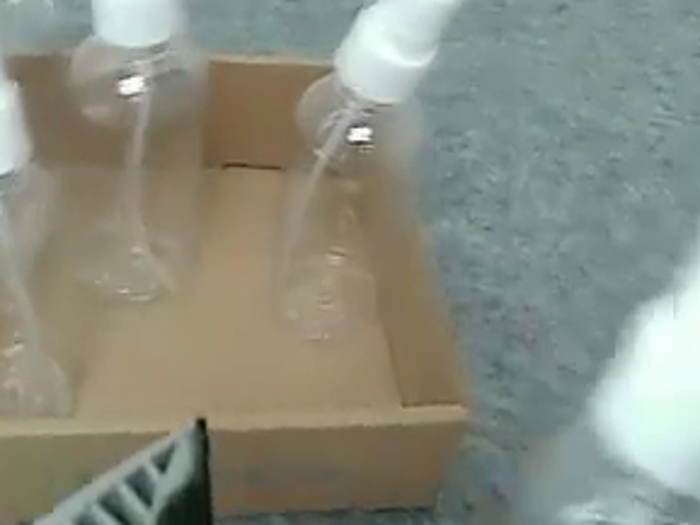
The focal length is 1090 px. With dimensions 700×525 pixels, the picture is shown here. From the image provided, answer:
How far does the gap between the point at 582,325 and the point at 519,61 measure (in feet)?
0.49

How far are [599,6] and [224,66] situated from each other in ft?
0.74

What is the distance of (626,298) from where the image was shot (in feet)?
1.42

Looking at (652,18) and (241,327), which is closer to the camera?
(241,327)

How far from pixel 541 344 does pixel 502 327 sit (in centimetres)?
1.6

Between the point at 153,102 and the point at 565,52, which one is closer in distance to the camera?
the point at 153,102

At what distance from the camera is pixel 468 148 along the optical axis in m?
0.47

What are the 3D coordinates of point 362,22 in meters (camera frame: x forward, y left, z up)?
(0.321, -0.003, 0.070)

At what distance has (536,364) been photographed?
1.327ft

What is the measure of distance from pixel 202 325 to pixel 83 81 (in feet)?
0.31

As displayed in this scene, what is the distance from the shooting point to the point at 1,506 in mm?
319

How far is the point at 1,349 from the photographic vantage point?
13.52 inches

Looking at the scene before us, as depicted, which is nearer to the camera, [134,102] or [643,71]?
[134,102]

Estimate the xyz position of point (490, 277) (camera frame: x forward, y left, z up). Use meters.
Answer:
(0.426, -0.054, -0.006)

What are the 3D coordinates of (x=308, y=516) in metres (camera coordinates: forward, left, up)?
(0.346, 0.013, -0.081)

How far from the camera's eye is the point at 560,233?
1.473 ft

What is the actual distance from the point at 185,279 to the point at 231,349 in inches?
1.30

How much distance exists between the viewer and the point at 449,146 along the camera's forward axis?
0.47 m

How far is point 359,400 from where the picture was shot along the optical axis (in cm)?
37.5

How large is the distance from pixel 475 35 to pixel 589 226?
119mm

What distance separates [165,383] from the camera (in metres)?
0.36
